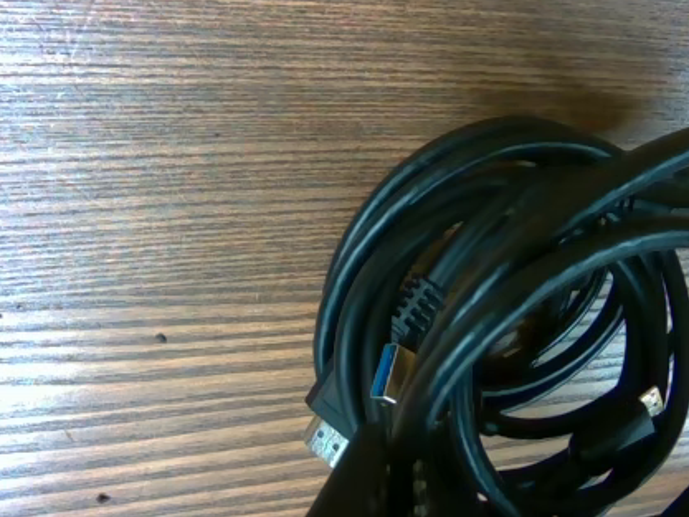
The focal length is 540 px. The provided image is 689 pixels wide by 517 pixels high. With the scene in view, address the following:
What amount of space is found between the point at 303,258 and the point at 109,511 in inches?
4.10

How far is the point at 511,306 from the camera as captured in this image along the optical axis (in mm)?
78

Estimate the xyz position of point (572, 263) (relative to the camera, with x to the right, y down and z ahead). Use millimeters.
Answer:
(38, 1, 86)

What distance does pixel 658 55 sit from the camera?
5.71 inches

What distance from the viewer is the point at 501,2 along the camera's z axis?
134 millimetres

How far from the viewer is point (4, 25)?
0.12 metres

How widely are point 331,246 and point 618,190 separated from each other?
0.266 ft

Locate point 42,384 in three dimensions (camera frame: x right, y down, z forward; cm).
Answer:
(-8.3, 3.5, 15.7)

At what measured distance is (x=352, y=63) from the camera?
135 mm

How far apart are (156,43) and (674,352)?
0.502ft

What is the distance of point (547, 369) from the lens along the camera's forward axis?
160mm

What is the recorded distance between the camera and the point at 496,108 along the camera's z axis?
0.14 metres

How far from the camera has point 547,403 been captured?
18.8 cm

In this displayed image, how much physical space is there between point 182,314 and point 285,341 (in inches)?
1.17

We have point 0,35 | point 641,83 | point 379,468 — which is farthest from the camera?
point 641,83

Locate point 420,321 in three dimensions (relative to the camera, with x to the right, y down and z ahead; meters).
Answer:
(0.018, 0.014, 0.122)

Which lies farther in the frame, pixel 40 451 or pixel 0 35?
pixel 40 451

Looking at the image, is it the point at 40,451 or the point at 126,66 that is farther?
the point at 40,451

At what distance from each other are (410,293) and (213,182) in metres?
0.06

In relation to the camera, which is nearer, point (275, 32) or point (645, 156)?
point (645, 156)

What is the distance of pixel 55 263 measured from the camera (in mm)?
145

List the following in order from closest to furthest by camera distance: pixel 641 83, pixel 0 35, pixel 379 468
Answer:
1. pixel 379 468
2. pixel 0 35
3. pixel 641 83

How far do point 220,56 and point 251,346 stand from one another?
80mm
